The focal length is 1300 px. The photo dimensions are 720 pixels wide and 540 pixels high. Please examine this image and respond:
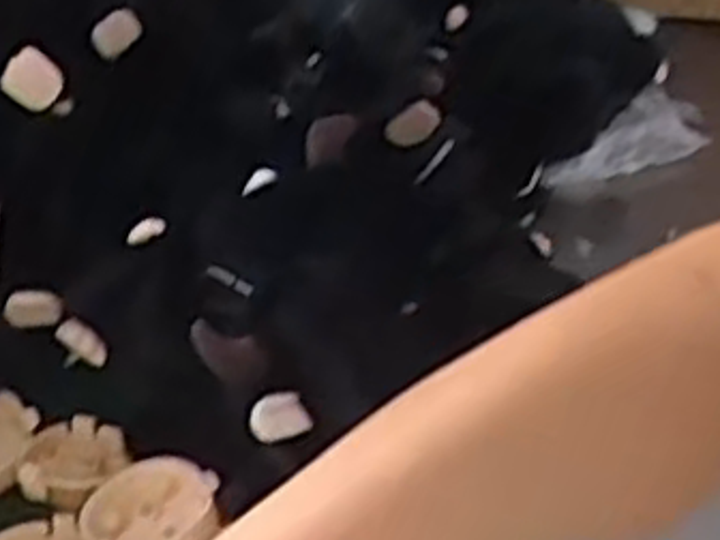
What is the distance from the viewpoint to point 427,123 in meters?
0.606

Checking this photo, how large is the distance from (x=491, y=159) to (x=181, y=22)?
0.485ft

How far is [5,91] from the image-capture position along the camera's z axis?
1.742ft

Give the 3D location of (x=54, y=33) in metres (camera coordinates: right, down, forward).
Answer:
(-0.129, -0.099, 0.556)

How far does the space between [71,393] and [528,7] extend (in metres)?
0.274

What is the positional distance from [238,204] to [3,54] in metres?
0.141

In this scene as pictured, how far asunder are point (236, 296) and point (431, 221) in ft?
0.299

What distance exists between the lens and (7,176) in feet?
1.714

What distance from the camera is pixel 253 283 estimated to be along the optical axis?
46.5 centimetres

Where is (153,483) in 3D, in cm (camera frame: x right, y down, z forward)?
(-7.7, 7.9, 47.8)

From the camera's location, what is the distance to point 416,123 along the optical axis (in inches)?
23.97

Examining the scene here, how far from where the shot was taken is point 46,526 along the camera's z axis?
486mm

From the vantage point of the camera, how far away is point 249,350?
435mm

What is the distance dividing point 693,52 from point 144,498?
0.419m

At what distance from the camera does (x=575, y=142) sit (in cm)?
59.3

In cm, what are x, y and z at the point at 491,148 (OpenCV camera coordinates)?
(5.7, -5.2, 58.7)

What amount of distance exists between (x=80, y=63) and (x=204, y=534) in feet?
0.697

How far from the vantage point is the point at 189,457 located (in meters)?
0.482
